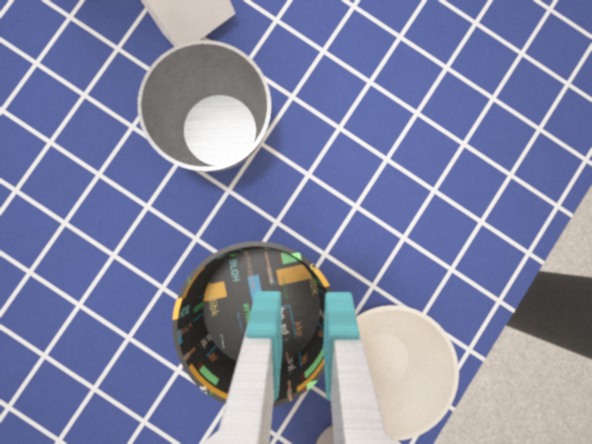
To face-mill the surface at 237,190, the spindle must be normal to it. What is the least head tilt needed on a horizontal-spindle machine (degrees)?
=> approx. 90 deg
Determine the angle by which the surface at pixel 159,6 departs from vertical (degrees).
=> approx. 22 deg
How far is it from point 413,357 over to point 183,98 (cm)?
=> approx. 28.3 cm
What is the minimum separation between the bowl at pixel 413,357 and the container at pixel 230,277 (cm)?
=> approx. 0.6 cm
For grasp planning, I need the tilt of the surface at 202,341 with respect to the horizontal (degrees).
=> approx. 86 deg
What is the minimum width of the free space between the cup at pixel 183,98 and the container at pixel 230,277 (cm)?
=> approx. 5.2 cm
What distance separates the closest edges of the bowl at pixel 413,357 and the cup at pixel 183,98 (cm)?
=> approx. 14.3 cm
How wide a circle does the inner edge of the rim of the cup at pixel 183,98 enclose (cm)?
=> approx. 8.6 cm
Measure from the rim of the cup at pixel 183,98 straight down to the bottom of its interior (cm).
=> approx. 5.7 cm
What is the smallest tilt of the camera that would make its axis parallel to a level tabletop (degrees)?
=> approx. 87 deg
